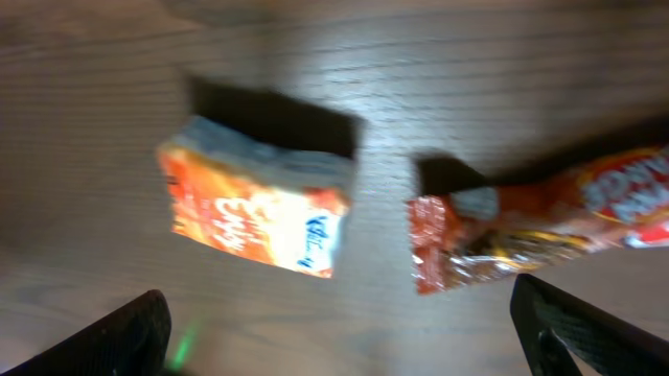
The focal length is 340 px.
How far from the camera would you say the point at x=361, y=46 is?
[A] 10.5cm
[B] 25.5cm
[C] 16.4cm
[A]

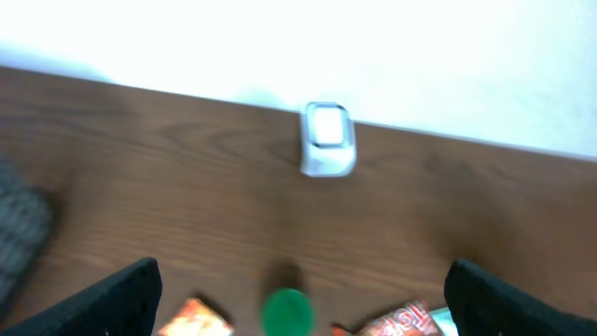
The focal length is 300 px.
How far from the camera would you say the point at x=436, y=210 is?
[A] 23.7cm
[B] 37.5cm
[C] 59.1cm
[C]

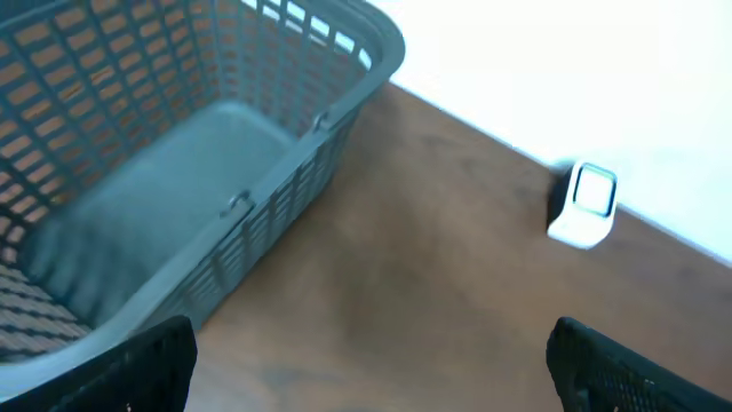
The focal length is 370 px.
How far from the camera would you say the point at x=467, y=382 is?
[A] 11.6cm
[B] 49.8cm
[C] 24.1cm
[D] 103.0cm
[B]

